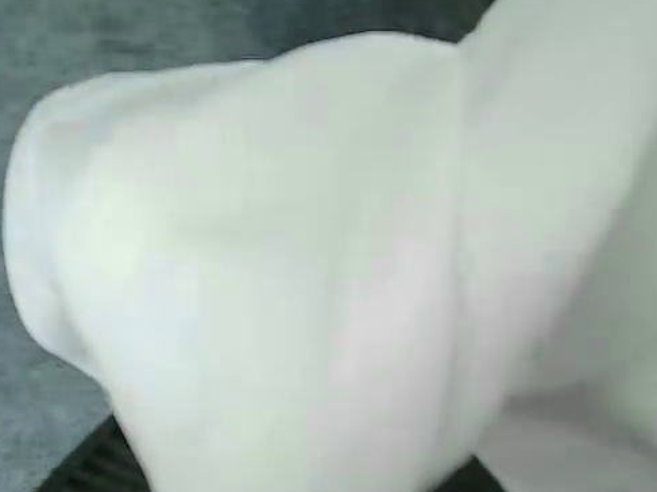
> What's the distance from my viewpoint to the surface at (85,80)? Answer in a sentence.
From where the picture was taken, the surface at (85,80) is about 17.2 cm away.
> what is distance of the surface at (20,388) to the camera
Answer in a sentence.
The depth of the surface at (20,388) is 19.9 cm.
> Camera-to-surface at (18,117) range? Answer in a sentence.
The surface at (18,117) appears at a camera distance of 17.5 cm.
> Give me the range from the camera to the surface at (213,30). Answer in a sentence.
The surface at (213,30) is at a depth of 17.0 cm.
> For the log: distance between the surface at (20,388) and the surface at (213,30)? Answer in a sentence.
From the surface at (20,388) to the surface at (213,30) it is 13.2 cm.
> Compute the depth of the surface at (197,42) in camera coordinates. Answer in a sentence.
The depth of the surface at (197,42) is 17.1 cm.
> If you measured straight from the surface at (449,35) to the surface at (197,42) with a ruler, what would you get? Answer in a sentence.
Going straight from the surface at (449,35) to the surface at (197,42) covers 7.0 cm.
